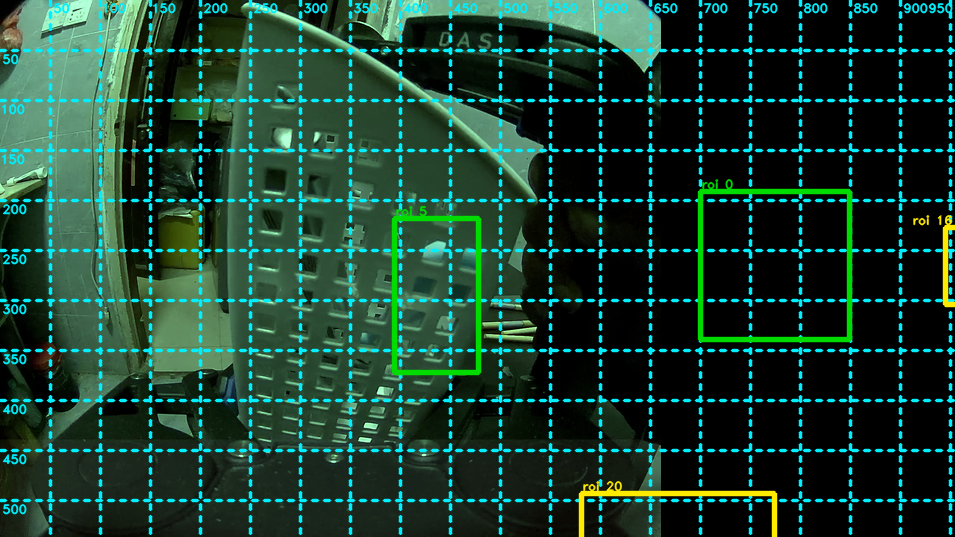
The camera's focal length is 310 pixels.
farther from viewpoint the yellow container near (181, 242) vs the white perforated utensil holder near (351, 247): the yellow container
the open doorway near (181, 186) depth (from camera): 60.8 in
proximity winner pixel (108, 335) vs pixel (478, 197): pixel (478, 197)
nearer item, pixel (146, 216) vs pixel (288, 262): pixel (288, 262)
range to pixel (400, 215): 2.7 in
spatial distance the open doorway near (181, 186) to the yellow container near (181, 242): 12.9 in
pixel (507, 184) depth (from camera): 2.4 in
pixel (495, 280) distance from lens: 2.9 in
